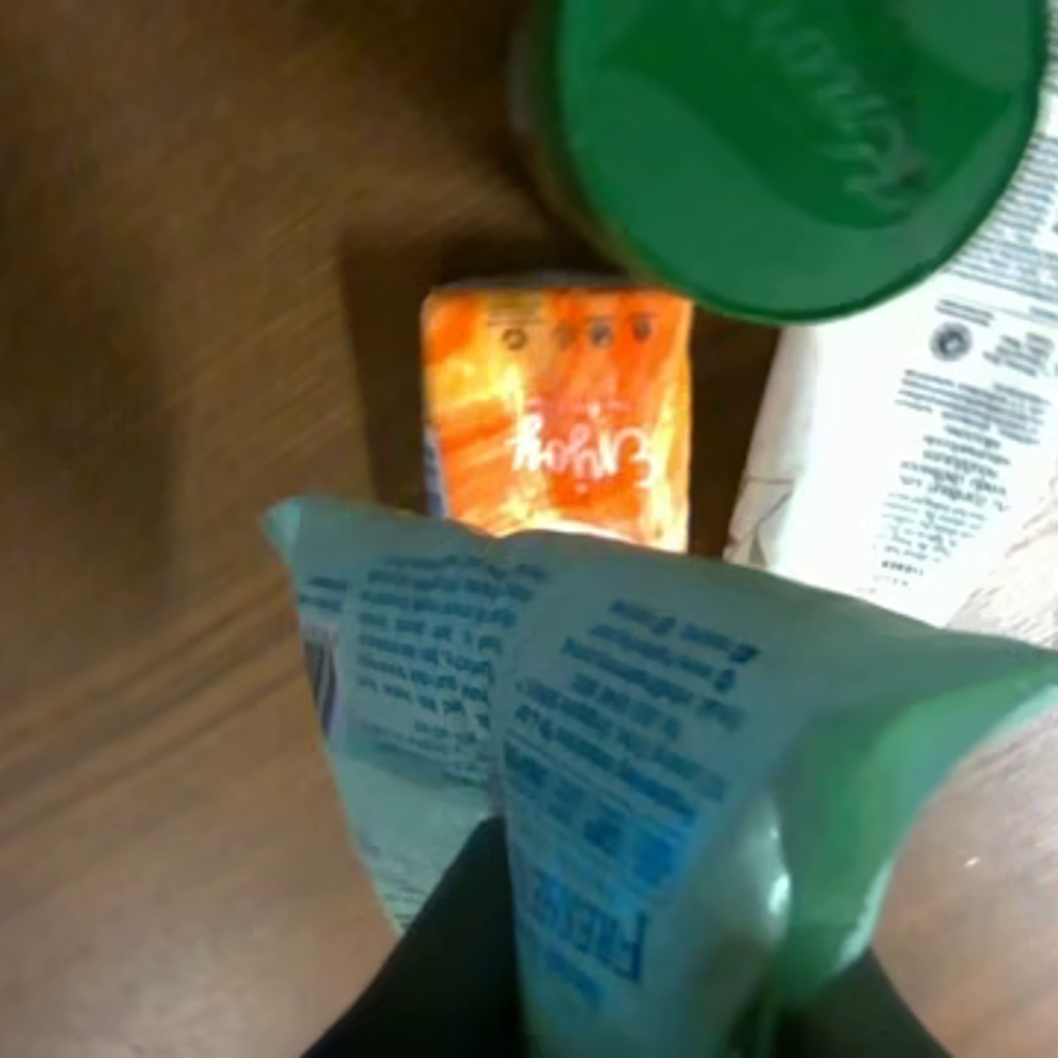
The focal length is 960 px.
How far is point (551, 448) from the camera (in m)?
0.195
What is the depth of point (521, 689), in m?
0.080
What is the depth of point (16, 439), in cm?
20.0
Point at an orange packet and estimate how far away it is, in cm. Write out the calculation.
Location: (559, 392)
Opposite edges: (428, 414), (689, 420)
Size in the image = sqrt((689 - 428)^2 + (420 - 414)^2) = 261 px
Physical size: about 5.3 cm
Distance = focal length * physical size / size in the image = 960 * 5.3 / 261 = 19.5 cm
